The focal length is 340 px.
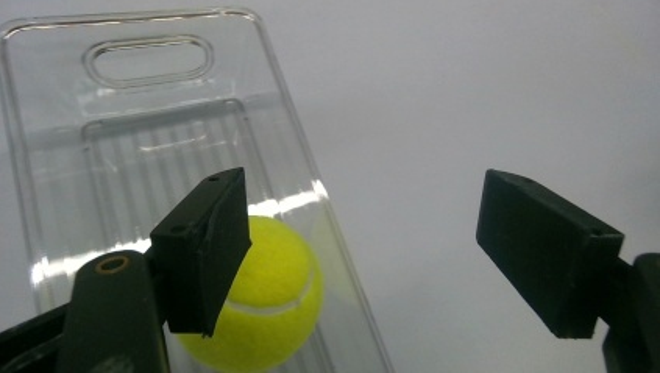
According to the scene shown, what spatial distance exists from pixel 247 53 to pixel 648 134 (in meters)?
0.393

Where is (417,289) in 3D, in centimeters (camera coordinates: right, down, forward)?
(5.7, 6.7, 21.9)

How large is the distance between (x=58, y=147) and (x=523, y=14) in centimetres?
41.0

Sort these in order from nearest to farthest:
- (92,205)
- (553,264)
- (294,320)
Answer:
(553,264) → (294,320) → (92,205)

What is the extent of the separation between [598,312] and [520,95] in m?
0.278

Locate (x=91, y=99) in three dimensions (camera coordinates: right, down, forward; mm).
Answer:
(-143, -52, 200)

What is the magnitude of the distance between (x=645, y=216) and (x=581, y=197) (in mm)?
72

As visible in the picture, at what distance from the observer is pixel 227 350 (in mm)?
141

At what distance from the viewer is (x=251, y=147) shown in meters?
0.217

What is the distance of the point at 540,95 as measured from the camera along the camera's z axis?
0.311m

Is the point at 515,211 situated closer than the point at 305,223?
Yes

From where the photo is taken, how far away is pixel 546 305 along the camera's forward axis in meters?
0.078

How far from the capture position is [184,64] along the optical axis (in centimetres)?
22.2

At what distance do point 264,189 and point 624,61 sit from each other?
16.37 inches

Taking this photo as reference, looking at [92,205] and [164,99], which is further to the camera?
[164,99]

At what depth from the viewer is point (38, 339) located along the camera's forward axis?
2.38 inches

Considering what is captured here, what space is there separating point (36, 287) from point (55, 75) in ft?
0.401

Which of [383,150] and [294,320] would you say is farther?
[383,150]

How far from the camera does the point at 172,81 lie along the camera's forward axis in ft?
0.709

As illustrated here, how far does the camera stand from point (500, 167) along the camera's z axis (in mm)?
270

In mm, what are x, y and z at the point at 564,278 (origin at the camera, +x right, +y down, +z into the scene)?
(51, 20, 73)

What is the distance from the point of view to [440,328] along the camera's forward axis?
21.6 cm

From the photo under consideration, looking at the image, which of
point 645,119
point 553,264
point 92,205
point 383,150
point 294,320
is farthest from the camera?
point 645,119
